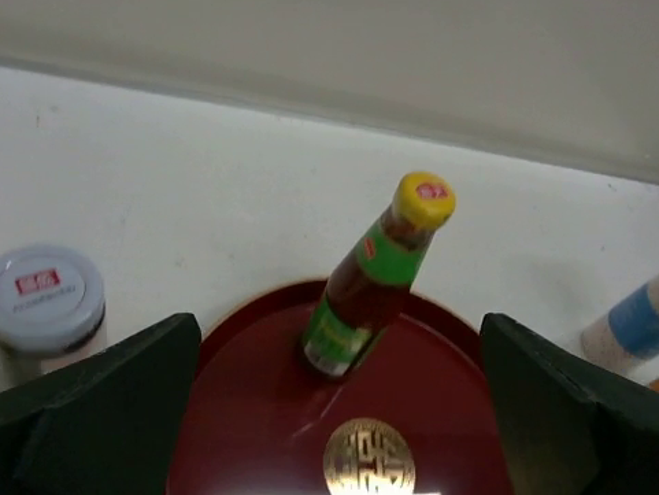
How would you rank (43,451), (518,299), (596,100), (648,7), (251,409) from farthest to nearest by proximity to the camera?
(596,100), (648,7), (518,299), (251,409), (43,451)

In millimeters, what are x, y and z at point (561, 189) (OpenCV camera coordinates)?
(299, -74, 678)

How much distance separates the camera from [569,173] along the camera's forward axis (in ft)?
2.32

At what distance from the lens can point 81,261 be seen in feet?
1.02

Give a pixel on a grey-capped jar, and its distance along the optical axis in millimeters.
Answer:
(40, 300), 290 millimeters

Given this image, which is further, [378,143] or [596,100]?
[596,100]

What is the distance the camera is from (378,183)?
57.6 centimetres

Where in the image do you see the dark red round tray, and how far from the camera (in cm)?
(255, 479), 35.2 cm

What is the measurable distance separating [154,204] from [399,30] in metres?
0.31

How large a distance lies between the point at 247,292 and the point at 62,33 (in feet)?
1.07

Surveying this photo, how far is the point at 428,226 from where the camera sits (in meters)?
0.28

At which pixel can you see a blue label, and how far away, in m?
[644,324], 0.456 m

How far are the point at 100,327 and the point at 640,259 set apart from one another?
2.010 feet

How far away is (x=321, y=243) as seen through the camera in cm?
49.9

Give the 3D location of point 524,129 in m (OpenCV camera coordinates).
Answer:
(0.256, -0.155, 0.695)

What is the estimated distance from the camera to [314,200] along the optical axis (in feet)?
1.74

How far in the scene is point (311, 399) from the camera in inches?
15.69

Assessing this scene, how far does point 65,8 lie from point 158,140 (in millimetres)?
150

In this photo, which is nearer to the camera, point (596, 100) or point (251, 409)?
point (251, 409)

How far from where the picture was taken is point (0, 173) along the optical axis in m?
0.44
